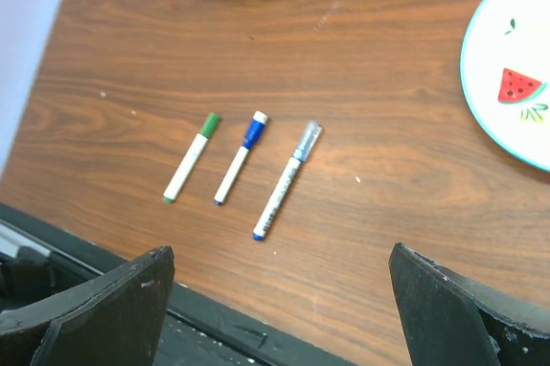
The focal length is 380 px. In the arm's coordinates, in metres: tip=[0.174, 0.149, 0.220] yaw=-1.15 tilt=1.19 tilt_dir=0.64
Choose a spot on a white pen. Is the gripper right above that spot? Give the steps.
White pen: at (312, 130)
Going straight down, the gripper lands at: (396, 284)
Error right in the image: about -0.068 m
Error up in the image: about 0.156 m
Image right, in the arm's axes = (cos(yaw), sin(yaw)) = (cos(-1.15), sin(-1.15)) = (0.408, -0.913)
Image up, in the arm's axes = (-sin(yaw), cos(yaw)) = (0.913, 0.408)
Move = error right * image right + error up * image up = -0.068 * (0.408, -0.913) + 0.156 * (0.913, 0.408) = (0.115, 0.126) m
Goal = tip + move = (0.174, 0.149) + (0.115, 0.126) = (0.289, 0.275) m
Distance to move = sqrt(0.115^2 + 0.126^2) = 0.171 m
Lined up (within 0.02 m)? 0.171 >= 0.02, so no
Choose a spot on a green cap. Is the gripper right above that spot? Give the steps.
Green cap: at (211, 124)
Going straight down, the gripper lands at: (396, 284)
Error right in the image: about -0.198 m
Error up in the image: about 0.194 m
Image right, in the arm's axes = (cos(yaw), sin(yaw)) = (cos(-1.15), sin(-1.15)) = (0.408, -0.913)
Image up, in the arm's axes = (-sin(yaw), cos(yaw)) = (0.913, 0.408)
Move = error right * image right + error up * image up = -0.198 * (0.408, -0.913) + 0.194 * (0.913, 0.408) = (0.096, 0.260) m
Goal = tip + move = (0.174, 0.149) + (0.096, 0.260) = (0.270, 0.409) m
Distance to move = sqrt(0.096^2 + 0.260^2) = 0.277 m
Lined up (within 0.02 m)? 0.277 >= 0.02, so no
